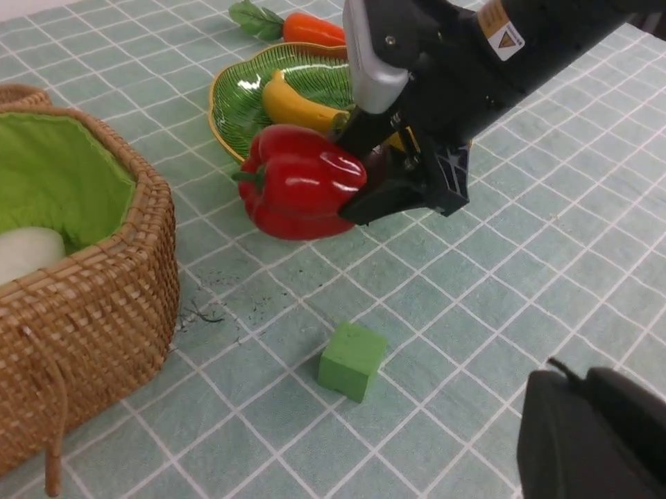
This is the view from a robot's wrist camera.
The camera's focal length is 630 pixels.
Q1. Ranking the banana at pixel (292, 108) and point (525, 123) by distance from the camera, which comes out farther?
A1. Point (525, 123) is the more distant one.

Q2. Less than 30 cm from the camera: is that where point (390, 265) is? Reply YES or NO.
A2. NO

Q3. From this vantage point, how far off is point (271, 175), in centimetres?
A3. Roughly 42.3 cm from the viewpoint.

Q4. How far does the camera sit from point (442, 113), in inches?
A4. The depth is 14.9 in.

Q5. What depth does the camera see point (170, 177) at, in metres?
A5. Its depth is about 0.580 m.

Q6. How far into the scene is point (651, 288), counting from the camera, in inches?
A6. 21.8 in or so.

